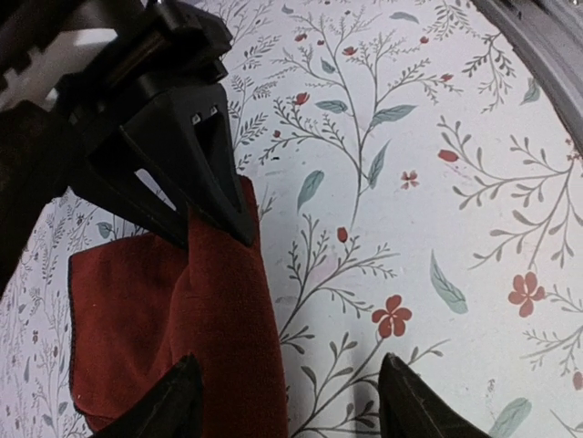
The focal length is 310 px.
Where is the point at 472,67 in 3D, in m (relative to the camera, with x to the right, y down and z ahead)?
(0.118, -0.095, 0.161)

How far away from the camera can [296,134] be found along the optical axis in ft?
0.637

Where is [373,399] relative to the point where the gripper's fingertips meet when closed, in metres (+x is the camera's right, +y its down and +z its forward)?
(0.036, 0.028, 0.022)

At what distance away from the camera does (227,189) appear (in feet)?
0.459

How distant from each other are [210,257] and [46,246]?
0.307 m

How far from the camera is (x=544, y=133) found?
12.6cm

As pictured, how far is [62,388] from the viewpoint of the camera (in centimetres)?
19.4

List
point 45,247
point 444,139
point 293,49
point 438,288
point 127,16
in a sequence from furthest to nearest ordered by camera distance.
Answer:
point 45,247
point 293,49
point 444,139
point 438,288
point 127,16

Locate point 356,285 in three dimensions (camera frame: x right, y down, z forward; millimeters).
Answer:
(32, 33, 141)

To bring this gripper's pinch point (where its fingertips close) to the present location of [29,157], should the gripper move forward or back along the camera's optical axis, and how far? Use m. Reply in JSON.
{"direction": "back", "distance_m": 0.044}

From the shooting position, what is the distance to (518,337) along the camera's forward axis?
10.0 centimetres

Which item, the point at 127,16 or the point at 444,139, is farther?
the point at 444,139

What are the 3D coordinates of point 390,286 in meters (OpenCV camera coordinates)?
(0.046, 0.033, 0.134)

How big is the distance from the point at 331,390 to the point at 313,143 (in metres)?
0.137

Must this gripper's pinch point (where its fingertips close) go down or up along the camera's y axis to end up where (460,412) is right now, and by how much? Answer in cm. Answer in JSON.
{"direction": "down", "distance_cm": 3.1}

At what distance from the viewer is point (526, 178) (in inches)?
4.87

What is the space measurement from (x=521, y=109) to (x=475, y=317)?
120mm

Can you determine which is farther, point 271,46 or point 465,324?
point 271,46

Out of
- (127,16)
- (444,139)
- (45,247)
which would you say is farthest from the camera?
(45,247)

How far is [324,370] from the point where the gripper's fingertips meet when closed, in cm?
4.4

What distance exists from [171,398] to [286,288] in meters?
0.091

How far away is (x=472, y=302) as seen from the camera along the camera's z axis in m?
0.115

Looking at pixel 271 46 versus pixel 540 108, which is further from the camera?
pixel 271 46

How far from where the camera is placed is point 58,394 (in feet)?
0.633

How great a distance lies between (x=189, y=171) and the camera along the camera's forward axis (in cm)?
11.2

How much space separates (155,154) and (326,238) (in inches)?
3.61
